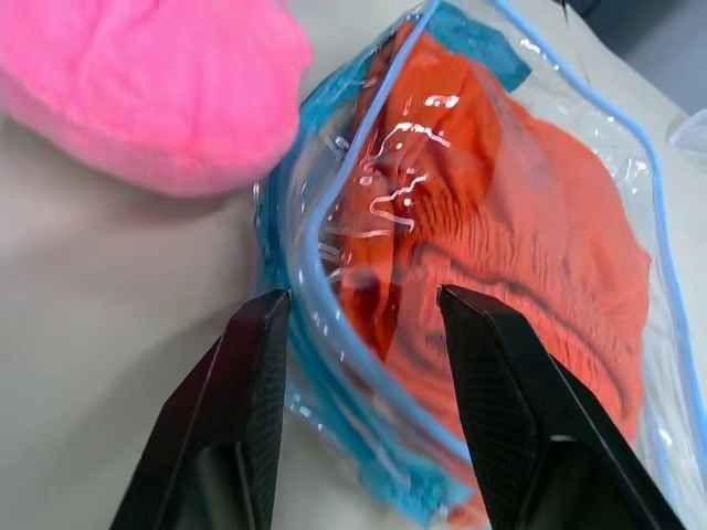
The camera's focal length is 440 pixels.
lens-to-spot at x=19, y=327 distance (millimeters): 105
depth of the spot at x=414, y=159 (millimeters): 151
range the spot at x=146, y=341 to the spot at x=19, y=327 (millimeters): 29
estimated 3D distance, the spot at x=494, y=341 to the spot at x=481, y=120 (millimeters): 121
